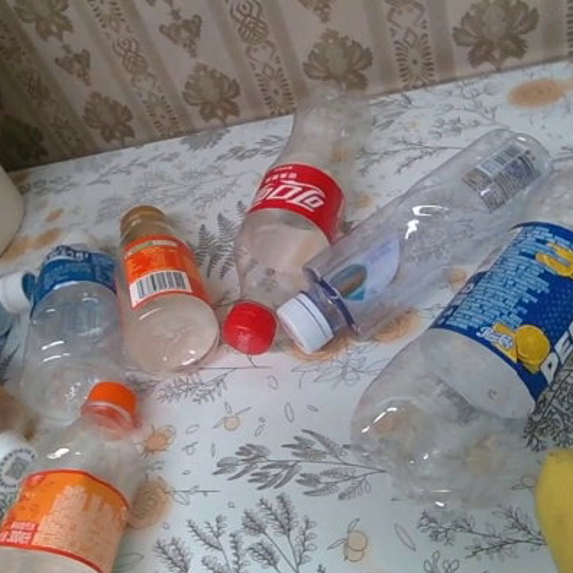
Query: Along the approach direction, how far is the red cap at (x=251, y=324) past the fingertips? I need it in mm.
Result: 208 mm
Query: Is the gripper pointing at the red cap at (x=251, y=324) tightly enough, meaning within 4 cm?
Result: no
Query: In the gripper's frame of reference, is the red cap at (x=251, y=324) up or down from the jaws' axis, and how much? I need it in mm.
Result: down: 94 mm
